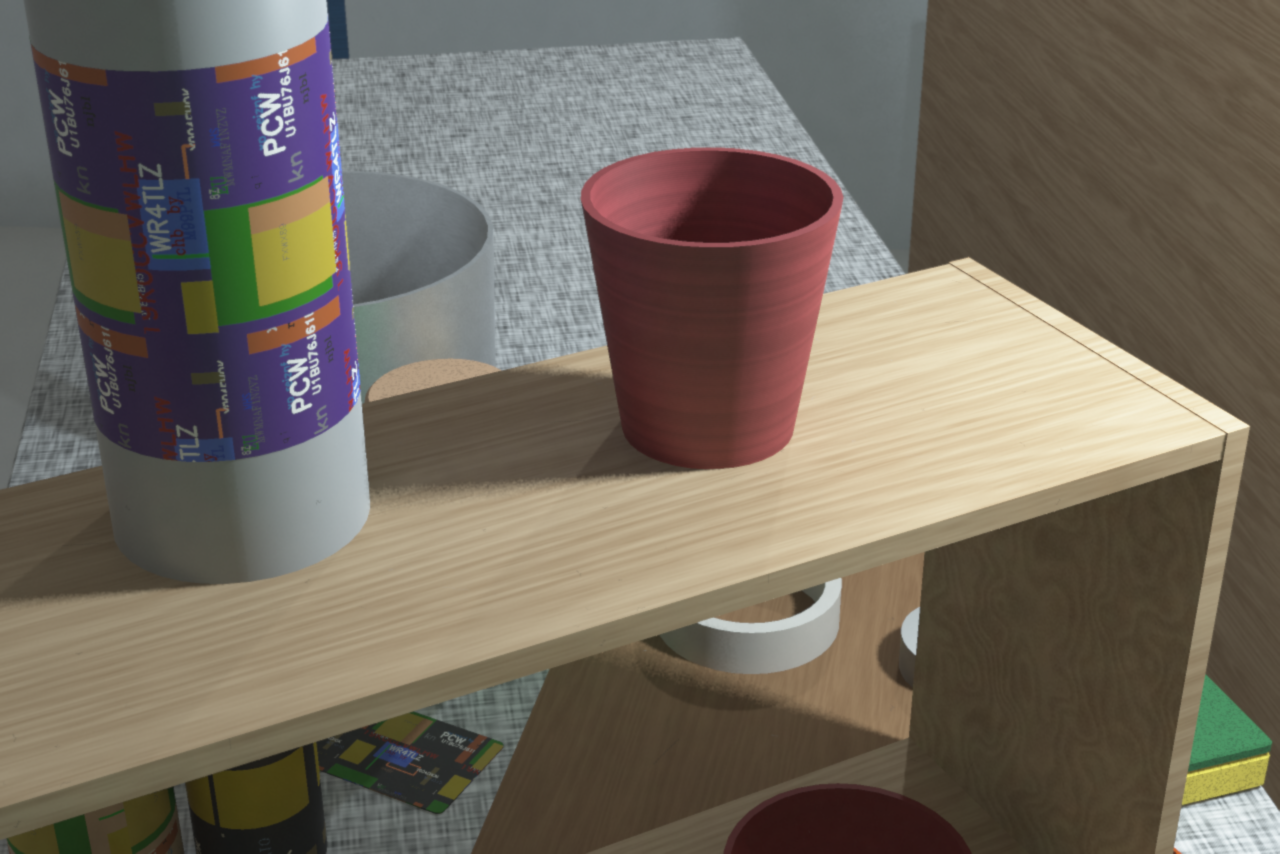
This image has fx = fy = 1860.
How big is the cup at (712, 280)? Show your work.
True size ≈ 10.5 cm
Edges: (712, 147), (712, 468)
Size in the image = 468 - 147 = 321 px
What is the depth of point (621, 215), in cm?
59.0
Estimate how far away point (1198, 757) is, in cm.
78.9
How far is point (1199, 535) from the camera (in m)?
0.621
